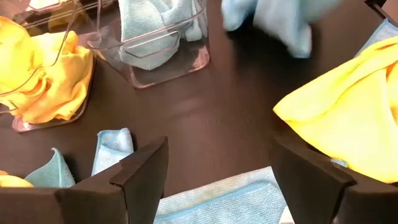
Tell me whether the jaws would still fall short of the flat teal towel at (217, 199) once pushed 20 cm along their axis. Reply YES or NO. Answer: NO
